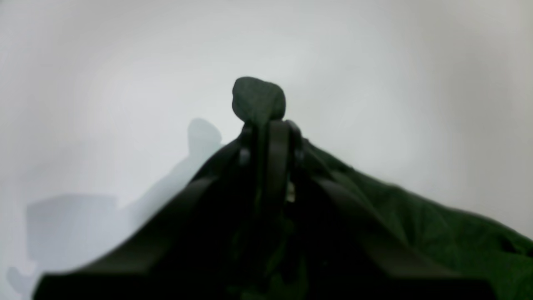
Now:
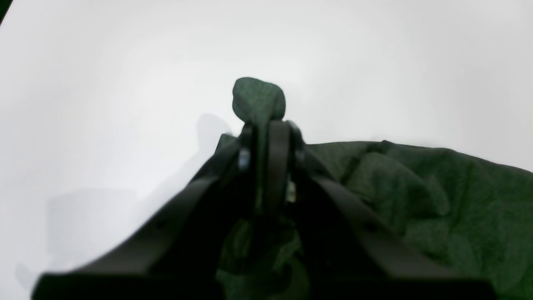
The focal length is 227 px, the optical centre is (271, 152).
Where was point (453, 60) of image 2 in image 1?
[399, 122]
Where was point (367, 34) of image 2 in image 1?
[312, 102]
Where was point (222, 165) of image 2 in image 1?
on the gripper
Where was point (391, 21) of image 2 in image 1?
[337, 88]
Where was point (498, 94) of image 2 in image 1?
[443, 152]
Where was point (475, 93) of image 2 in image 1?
[421, 153]
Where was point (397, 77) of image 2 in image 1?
[343, 143]
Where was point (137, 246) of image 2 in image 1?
on the gripper
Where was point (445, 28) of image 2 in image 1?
[390, 90]
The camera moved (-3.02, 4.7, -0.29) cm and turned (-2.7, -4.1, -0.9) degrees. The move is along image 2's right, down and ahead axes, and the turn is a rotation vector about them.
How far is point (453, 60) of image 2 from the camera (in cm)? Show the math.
In image 1: (399, 122)
Lens distortion: small
Corrected for the turn = (399, 122) rotated by (2.7, 4.1, 0.9) degrees = (423, 112)
Shift in y = 112 − 60 = 52 px
Pixels from centre = 112 − 152 = -40 px
Depth = (focal length × move down − pixels from centre × move ahead) / shift = (227 × 4.7 − (-40) × (-0.29)) / 52 = (1066.9 − 11.6) / 52 = 1055.3 / 52 = 20.3 cm
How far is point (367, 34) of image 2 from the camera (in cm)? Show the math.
In image 1: (312, 102)
Lens distortion: small
Corrected for the turn = (312, 102) rotated by (2.7, 4.1, 0.9) degrees = (331, 91)
Shift in y = 91 − 34 = 57 px
Pixels from centre = 91 − 152 = -61 px
Depth = (focal length × move down − pixels from centre × move ahead) / shift = (227 × 4.7 − (-61) × (-0.29)) / 57 = (1066.9 − 17.69) / 57 = 1049.21 / 57 = 18.4 cm
